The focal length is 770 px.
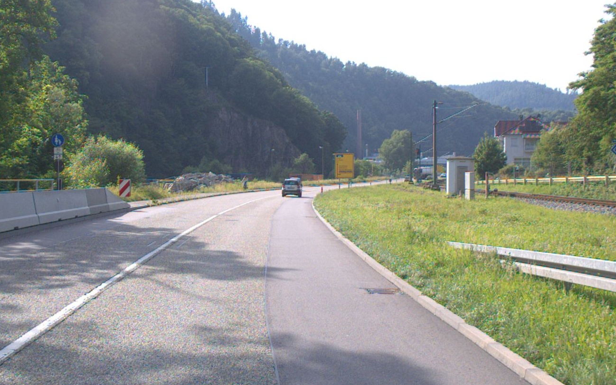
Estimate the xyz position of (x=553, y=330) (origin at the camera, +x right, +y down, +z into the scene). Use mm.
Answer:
(2208, 1183, 7105)

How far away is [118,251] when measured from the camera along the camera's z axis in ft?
52.0

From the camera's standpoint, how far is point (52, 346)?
6894 millimetres

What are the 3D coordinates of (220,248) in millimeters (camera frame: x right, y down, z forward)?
(-1980, 1195, 17204)

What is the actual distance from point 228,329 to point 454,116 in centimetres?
6206

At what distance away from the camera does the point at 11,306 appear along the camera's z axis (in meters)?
8.93

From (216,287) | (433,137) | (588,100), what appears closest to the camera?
(216,287)

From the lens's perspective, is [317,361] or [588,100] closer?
[317,361]

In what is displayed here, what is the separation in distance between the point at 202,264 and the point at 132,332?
613 centimetres

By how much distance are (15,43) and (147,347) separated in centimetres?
2650

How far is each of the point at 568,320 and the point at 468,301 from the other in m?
1.73

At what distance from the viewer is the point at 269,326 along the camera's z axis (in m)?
8.25

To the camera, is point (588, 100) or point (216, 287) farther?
point (588, 100)

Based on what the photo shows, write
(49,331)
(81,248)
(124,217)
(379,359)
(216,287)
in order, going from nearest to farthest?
(379,359), (49,331), (216,287), (81,248), (124,217)

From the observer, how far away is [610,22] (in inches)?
2065

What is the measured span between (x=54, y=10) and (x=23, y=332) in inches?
1001

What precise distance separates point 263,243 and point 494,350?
38.1 ft

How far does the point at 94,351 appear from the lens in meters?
6.80

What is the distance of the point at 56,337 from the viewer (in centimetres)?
733

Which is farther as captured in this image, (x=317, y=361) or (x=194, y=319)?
(x=194, y=319)

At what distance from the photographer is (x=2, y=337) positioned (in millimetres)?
7209

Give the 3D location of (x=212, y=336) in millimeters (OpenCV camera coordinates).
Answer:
(-951, 1366, 7601)

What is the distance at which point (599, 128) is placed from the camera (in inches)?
2063
